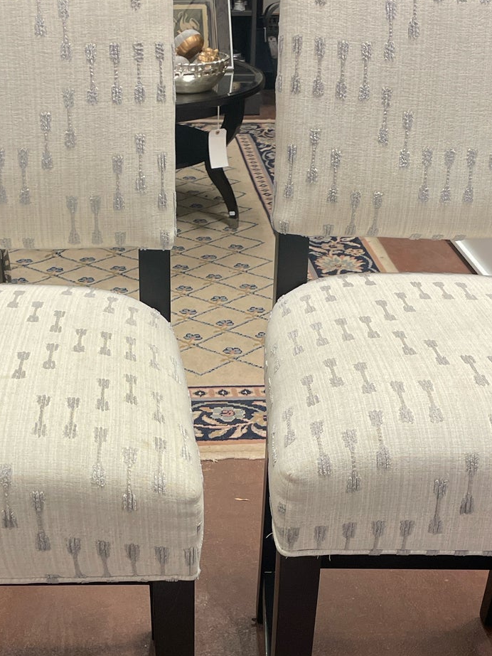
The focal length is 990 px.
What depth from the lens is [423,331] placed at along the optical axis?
105cm

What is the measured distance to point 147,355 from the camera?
1032 millimetres

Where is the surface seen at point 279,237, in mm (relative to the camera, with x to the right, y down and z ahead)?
(41, -110, 1238)

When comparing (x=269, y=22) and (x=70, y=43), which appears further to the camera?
(x=269, y=22)

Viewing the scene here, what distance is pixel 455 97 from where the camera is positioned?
1.18 meters

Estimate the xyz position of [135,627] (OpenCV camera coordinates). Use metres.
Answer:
(-0.17, 0.45, 1.46)

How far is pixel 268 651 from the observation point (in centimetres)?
126

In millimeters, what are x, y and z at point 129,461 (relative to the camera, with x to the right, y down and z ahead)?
(-99, 114, 840)

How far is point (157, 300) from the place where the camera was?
4.02 ft

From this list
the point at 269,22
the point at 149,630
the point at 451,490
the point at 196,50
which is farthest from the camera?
the point at 269,22

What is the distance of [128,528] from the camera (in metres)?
0.83

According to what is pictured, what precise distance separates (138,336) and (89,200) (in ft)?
0.66

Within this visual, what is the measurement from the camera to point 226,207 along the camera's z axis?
11.3ft

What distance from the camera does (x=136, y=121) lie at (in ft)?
3.80

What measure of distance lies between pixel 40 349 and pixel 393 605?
81 cm

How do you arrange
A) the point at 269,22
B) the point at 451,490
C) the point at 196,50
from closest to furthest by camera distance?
the point at 451,490 < the point at 196,50 < the point at 269,22

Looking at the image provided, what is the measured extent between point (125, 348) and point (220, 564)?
70cm

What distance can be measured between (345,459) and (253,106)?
4078 mm

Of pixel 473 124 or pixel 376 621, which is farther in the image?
pixel 376 621

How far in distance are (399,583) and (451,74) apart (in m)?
0.82

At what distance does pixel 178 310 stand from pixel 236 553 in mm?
1105

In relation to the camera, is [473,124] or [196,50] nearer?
[473,124]

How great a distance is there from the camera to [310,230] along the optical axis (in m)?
1.22
